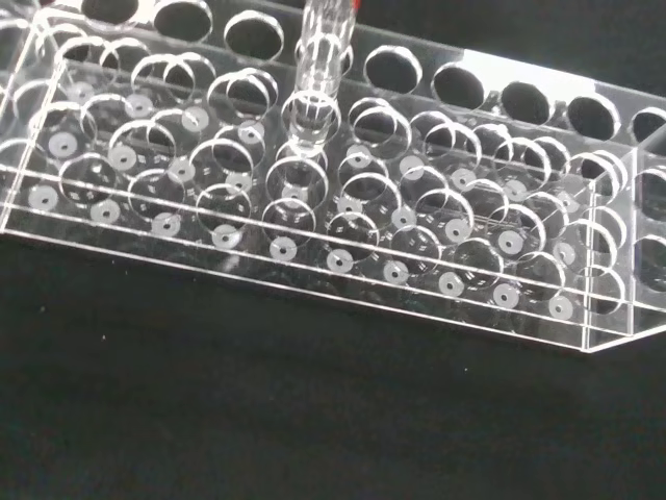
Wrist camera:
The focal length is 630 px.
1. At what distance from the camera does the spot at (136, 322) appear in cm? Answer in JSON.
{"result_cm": 24.8}
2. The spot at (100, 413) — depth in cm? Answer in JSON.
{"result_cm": 23.6}
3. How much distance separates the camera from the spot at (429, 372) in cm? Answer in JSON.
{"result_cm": 26.0}
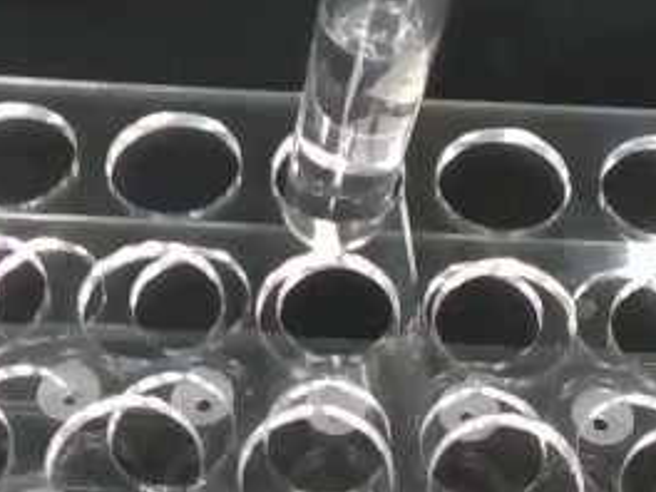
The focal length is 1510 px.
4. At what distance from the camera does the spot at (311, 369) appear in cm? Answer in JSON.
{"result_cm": 23.0}
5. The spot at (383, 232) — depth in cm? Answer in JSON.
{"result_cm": 22.4}
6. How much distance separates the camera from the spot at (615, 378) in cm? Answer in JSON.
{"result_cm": 23.2}
